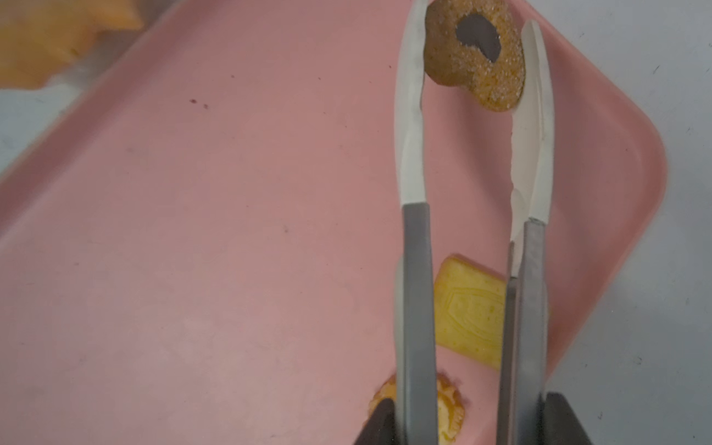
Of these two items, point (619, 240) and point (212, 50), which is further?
point (212, 50)

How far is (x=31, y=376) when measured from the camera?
18.1 cm

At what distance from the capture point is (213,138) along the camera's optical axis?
18.4 cm

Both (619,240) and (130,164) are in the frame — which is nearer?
(619,240)

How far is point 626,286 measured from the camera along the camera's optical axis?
165mm

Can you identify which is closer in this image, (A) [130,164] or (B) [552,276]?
(B) [552,276]

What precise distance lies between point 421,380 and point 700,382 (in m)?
0.18

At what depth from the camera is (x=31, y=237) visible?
186mm

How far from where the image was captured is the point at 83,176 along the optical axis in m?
0.19

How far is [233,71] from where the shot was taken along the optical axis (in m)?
0.19

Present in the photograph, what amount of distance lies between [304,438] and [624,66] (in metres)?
0.24

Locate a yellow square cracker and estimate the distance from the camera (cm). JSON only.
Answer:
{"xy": [469, 312], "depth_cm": 15.3}

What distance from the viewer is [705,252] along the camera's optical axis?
0.16m

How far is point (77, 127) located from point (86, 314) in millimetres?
72

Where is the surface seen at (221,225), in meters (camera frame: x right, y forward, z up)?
(-0.056, 0.180, -0.001)

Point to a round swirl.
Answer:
(444, 414)

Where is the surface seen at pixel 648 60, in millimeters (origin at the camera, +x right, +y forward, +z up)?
(167, 177, 88)

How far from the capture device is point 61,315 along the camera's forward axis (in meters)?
0.18

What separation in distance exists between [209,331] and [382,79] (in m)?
0.13
